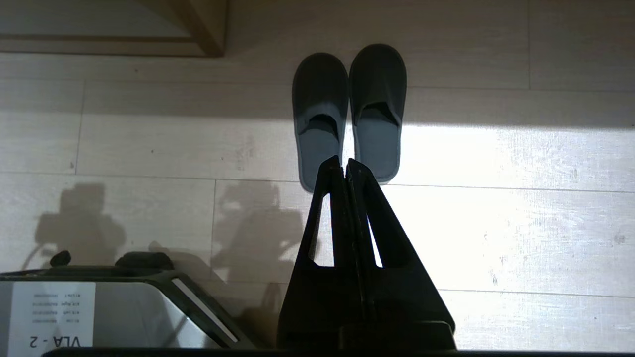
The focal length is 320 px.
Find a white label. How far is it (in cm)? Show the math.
Pixel: (51, 304)
Edge pixels: (10, 319), (93, 319)
Size in the image = 93 − 10 = 83 px
True size ≈ 9.7 cm
Distance = focal length × true size ÷ size in the image = 320 × 9.7 ÷ 83 = 37.4 cm
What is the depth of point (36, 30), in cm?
58.1
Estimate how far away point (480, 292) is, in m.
0.595
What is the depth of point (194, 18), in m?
0.514
